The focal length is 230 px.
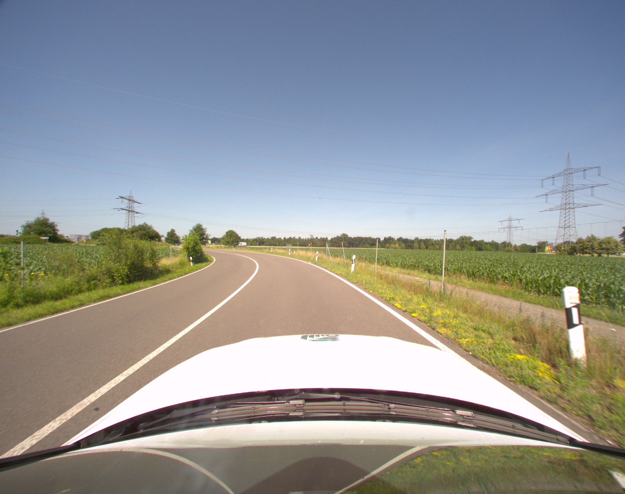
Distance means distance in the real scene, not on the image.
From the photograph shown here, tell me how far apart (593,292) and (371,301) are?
8682 millimetres

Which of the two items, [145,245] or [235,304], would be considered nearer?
[235,304]

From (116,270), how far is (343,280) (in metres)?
10.0

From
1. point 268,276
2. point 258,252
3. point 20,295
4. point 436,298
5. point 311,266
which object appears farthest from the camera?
point 258,252

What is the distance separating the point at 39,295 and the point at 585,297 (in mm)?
19421

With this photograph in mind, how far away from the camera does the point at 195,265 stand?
69.3ft

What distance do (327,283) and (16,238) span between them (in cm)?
8839

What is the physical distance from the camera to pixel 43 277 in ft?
34.9

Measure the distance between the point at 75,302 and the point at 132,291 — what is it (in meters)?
2.25

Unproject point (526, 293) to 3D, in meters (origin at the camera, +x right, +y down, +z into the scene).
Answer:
(9.37, 2.10, 10.43)

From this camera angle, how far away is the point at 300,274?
505 inches

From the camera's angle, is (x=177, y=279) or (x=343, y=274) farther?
(x=177, y=279)

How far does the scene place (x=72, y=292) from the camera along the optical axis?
8.50 m

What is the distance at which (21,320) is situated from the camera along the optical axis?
18.3 feet

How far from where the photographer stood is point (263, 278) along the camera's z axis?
11.7 metres

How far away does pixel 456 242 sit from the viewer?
6.11m

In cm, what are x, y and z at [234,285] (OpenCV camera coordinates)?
(-355, 168, 1008)

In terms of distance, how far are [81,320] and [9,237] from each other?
8567 centimetres

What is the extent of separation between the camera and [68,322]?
546 centimetres

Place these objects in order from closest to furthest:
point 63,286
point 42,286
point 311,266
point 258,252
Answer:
point 42,286 → point 63,286 → point 311,266 → point 258,252

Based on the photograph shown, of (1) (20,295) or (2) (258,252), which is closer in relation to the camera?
(1) (20,295)

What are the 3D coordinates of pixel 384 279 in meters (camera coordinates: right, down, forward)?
(2.83, 1.42, 9.84)

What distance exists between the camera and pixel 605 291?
8.46 m
